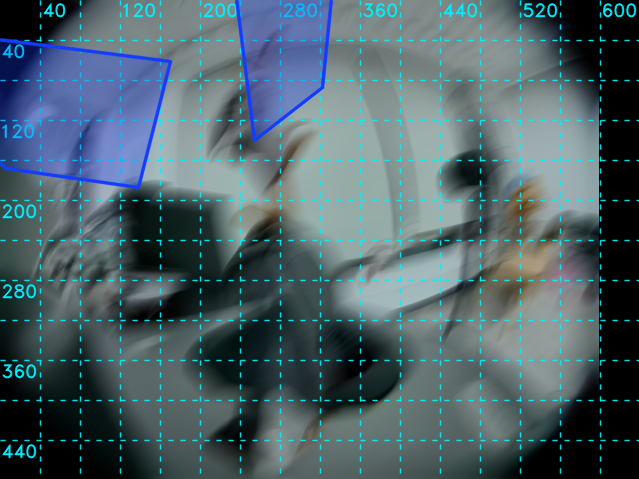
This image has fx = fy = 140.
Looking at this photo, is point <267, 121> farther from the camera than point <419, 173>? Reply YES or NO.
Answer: NO.
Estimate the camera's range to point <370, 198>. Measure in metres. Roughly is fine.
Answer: Depth: 0.98 metres.
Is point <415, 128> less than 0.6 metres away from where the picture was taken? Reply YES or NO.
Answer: NO.
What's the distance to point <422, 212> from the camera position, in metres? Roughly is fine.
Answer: I'd say 0.98 metres.
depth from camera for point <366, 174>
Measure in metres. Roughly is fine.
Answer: About 0.95 metres from the camera.
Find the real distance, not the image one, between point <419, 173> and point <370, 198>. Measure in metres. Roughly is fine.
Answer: About 0.55 metres apart.
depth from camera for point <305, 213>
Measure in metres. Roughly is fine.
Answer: I'd estimate 1.00 metres.
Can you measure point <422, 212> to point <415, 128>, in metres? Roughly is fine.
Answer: Straight line: 0.77 metres.
